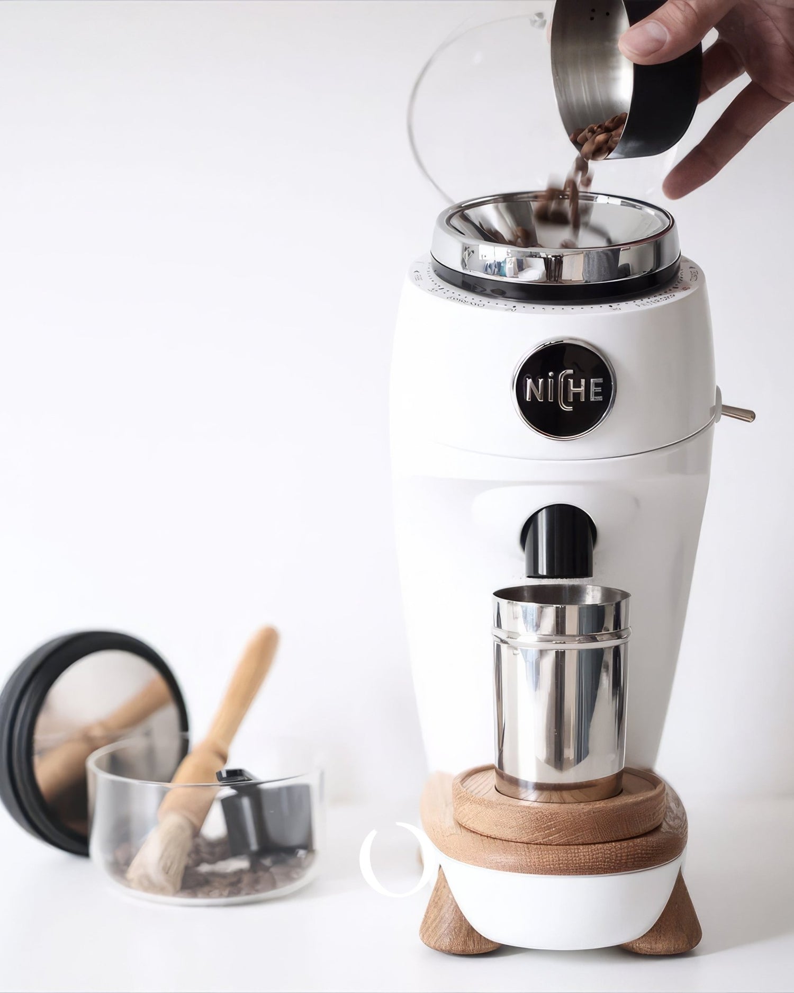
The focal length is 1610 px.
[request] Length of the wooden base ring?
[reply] about 81 mm
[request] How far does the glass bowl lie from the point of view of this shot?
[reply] about 727 mm
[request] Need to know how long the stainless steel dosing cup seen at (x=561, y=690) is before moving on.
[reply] about 85 mm
